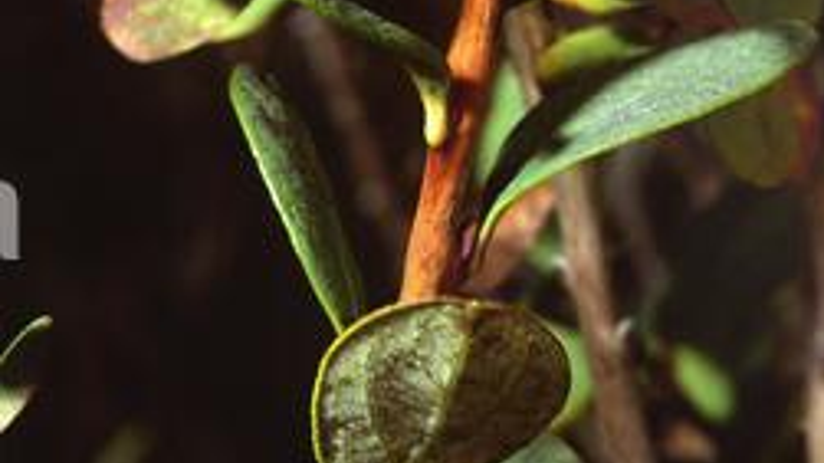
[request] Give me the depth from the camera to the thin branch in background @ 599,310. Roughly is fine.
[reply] Approximately 141 millimeters.
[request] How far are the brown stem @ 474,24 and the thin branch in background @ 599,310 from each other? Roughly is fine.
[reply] Approximately 28 millimeters.
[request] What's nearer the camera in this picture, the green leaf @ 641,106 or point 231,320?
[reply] The green leaf @ 641,106.
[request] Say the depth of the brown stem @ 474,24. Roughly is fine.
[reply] Approximately 118 millimeters.
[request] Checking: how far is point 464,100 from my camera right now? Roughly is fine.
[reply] Approximately 119 millimeters.
